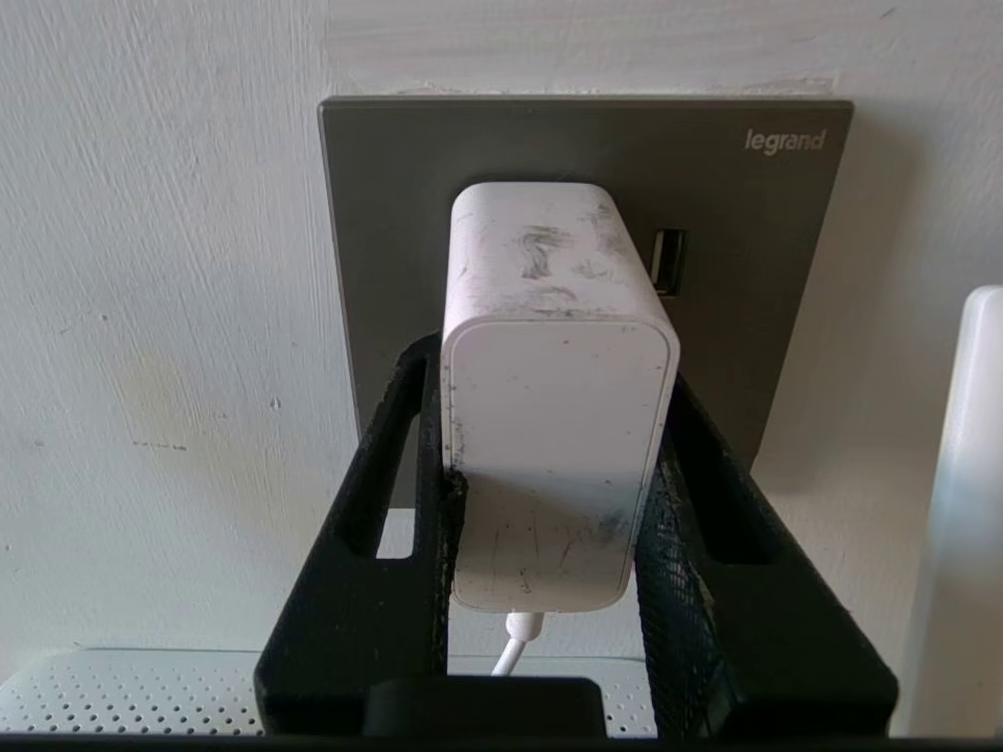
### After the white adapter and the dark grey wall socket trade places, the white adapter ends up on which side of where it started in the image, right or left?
right

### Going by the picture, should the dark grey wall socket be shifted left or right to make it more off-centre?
right

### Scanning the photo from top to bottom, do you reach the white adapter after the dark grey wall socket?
yes

